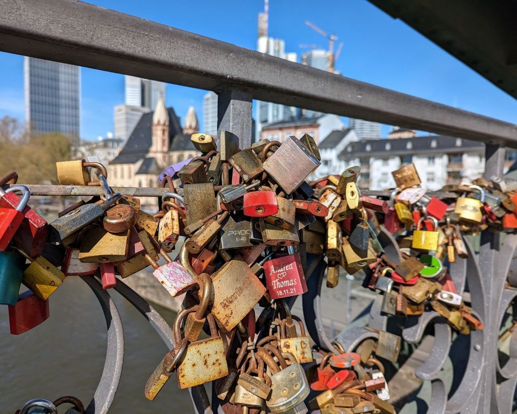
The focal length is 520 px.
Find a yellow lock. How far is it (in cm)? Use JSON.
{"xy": [470, 207], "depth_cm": 74.0}
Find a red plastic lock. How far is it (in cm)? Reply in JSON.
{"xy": [285, 276], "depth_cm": 48.8}
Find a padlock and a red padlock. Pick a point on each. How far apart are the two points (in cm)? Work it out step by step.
Padlock: pixel (80, 219), depth ≈ 42.5 cm
Red padlock: pixel (27, 313), depth ≈ 42.8 cm
Difference across the image ≈ 8.9 cm
Depth difference = 42.8 - 42.5 = 0.3 cm
Distance = √(difference across the image² + depth difference²) = √(8.9² + 0.3²) = 8.9 cm
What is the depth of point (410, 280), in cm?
65.8
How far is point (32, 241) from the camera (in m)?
0.412
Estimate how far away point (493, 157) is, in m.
0.874
